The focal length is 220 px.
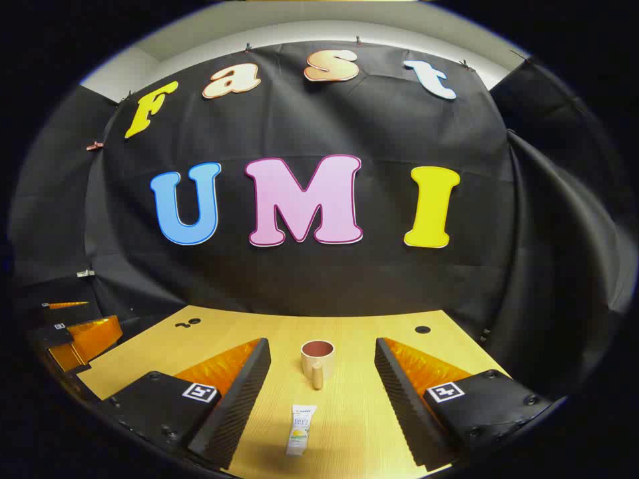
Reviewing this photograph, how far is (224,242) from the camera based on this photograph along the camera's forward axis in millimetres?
674

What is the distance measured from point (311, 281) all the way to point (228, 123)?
26.78 inches

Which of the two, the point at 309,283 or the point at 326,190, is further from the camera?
the point at 309,283

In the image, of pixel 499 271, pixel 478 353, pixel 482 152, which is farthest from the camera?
pixel 499 271

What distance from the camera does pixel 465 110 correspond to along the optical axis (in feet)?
1.634

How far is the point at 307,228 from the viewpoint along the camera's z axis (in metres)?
0.651

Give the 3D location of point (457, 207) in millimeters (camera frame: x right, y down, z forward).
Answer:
(464, -124, 607)

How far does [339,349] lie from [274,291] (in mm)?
329

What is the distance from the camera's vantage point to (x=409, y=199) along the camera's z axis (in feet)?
2.035

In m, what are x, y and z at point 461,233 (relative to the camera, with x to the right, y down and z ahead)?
(0.492, -0.026, 0.626)

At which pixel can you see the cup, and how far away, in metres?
(317, 362), 0.366 metres

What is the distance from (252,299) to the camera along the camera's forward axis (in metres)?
0.754

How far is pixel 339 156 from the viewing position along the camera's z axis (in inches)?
23.60

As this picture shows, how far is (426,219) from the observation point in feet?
2.067

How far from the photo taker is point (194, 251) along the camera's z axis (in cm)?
69.1

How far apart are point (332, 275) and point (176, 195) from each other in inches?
24.88

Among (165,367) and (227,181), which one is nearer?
(165,367)

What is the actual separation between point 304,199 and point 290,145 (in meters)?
0.200

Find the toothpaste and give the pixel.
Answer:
[301,430]
